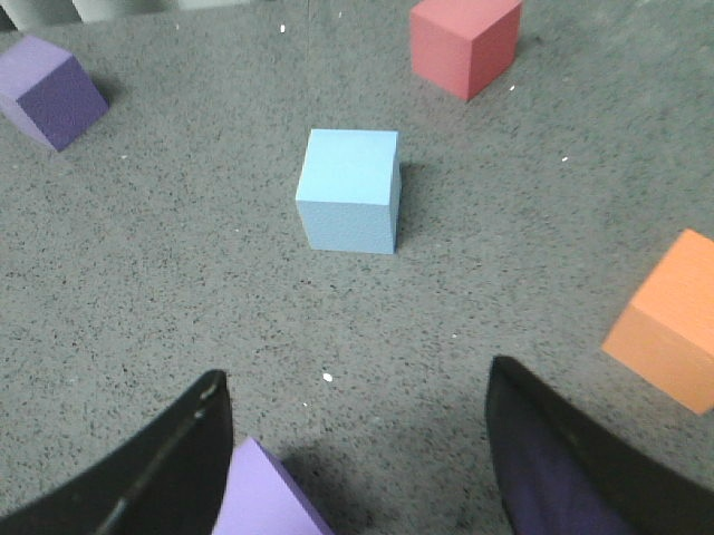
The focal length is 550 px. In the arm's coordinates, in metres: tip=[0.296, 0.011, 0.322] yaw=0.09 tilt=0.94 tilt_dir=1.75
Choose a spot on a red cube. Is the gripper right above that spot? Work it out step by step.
Red cube: pixel (464, 39)
Spot straight below the gripper: (420, 531)
Gap right in the picture ~ 0.060 m
Gap up in the picture ~ 0.317 m
Picture right, in the arm's axes = (cos(yaw), sin(yaw)) = (cos(0.09), sin(0.09)) = (0.996, 0.090)
Picture up, in the arm's axes = (-sin(yaw), cos(yaw)) = (-0.090, 0.996)
Move = gap right * picture right + gap up * picture up = 0.060 * (0.996, 0.090) + 0.317 * (-0.090, 0.996) = (0.031, 0.321) m
Target = tip + move = (0.296, 0.011) + (0.031, 0.321) = (0.327, 0.332) m
Length of the move = sqrt(0.031**2 + 0.321**2) = 0.322 m
Lined up (within 0.02 m)? 0.322 >= 0.02, so no
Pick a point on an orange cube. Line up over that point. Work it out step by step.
Orange cube: pixel (661, 337)
Spot straight below the gripper: (420, 531)
Gap right in the picture ~ 0.129 m
Gap up in the picture ~ 0.080 m
Picture right, in the arm's axes = (cos(yaw), sin(yaw)) = (cos(0.09), sin(0.09)) = (0.996, 0.090)
Picture up, in the arm's axes = (-sin(yaw), cos(yaw)) = (-0.090, 0.996)
Move = gap right * picture right + gap up * picture up = 0.129 * (0.996, 0.090) + 0.080 * (-0.090, 0.996) = (0.121, 0.091) m
Target = tip + move = (0.296, 0.011) + (0.121, 0.091) = (0.417, 0.102) m
Length of the move = sqrt(0.121**2 + 0.091**2) = 0.151 m
Lined up to begin with (within 0.02 m)? 0.151 >= 0.02, so no
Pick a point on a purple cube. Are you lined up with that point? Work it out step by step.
Purple cube: pixel (50, 99)
Spot straight below the gripper: (420, 531)
Gap right in the picture ~ -0.268 m
Gap up in the picture ~ 0.312 m
Picture right, in the arm's axes = (cos(yaw), sin(yaw)) = (cos(0.09), sin(0.09)) = (0.996, 0.090)
Picture up, in the arm's axes = (-sin(yaw), cos(yaw)) = (-0.090, 0.996)
Move = gap right * picture right + gap up * picture up = -0.268 * (0.996, 0.090) + 0.312 * (-0.090, 0.996) = (-0.295, 0.287) m
Target = tip + move = (0.296, 0.011) + (-0.295, 0.287) = (0.001, 0.298) m
Length of the move = sqrt((-0.295)**2 + 0.287**2) = 0.412 m
Lined up (within 0.02 m)? 0.412 >= 0.02, so no
